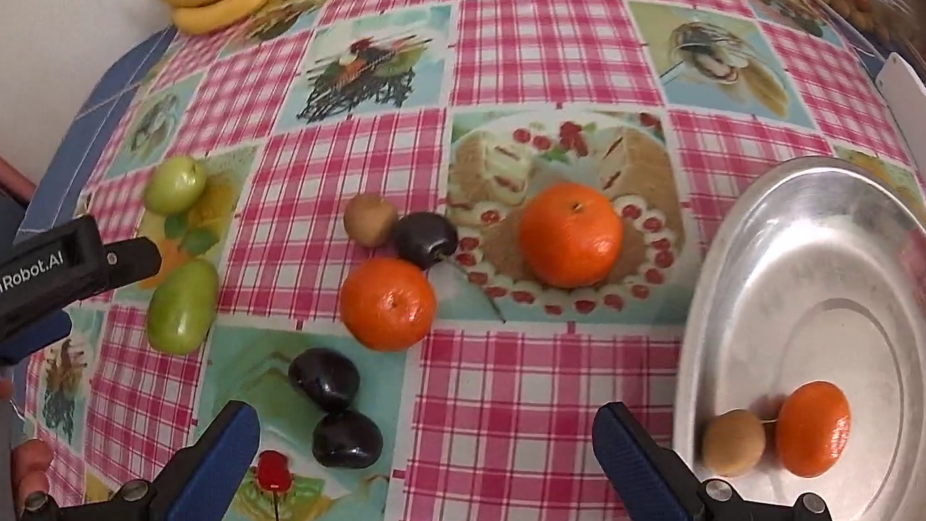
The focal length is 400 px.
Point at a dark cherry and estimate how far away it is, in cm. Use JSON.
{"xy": [321, 374], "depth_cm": 14.6}
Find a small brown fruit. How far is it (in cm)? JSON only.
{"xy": [368, 218], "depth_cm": 16.8}
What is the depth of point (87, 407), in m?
0.21
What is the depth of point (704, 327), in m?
0.11
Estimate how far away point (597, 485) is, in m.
0.13
